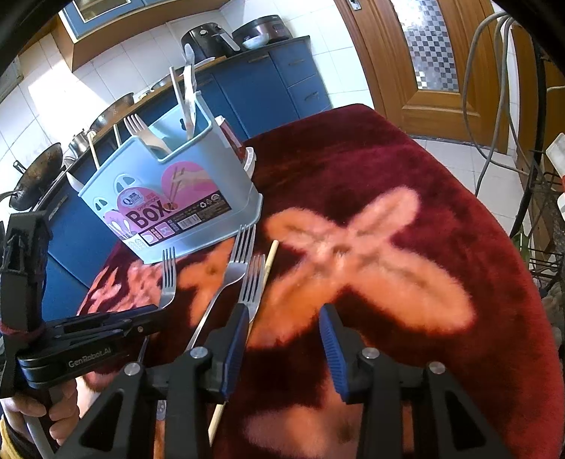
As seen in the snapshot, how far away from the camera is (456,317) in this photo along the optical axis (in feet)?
0.288

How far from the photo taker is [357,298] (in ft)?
0.408

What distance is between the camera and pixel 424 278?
4.49 inches

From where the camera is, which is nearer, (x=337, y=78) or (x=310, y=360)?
(x=310, y=360)

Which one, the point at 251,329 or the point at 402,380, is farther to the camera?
the point at 251,329

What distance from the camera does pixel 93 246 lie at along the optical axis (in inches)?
21.24

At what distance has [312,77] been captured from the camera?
1198 mm

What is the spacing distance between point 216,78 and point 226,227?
32.80 inches

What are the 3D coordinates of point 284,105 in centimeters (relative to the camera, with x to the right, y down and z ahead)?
(1.2, -64.4, 107.7)

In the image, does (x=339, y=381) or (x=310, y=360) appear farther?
(x=310, y=360)

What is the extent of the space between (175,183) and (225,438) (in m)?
0.204

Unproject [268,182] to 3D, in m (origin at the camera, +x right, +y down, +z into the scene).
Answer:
(-0.017, -0.059, 0.285)

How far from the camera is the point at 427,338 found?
0.292ft

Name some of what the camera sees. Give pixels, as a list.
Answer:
- wire rack [561, 231]

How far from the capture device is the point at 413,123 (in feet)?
3.778

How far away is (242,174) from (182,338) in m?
0.166

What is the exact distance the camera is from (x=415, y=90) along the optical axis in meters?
0.992

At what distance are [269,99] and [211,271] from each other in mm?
1033
